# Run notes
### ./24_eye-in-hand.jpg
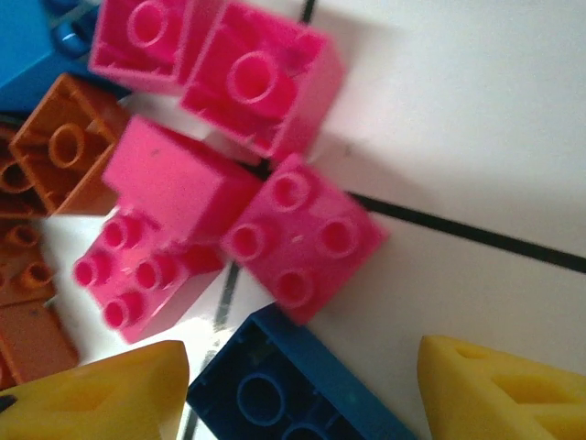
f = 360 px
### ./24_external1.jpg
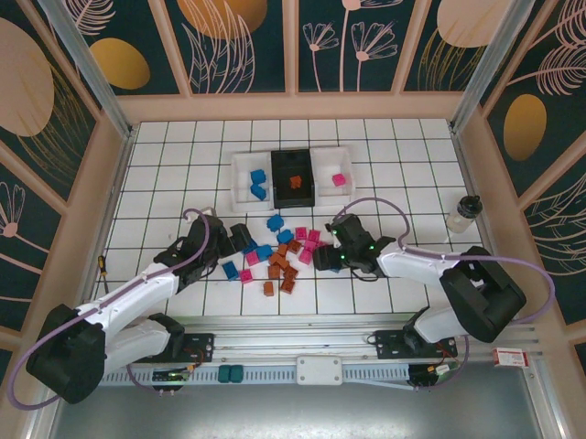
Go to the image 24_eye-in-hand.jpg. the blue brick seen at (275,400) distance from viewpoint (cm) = 10
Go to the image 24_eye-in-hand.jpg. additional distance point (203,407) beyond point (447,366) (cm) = 3
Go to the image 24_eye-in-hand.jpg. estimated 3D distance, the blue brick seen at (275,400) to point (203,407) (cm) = 2
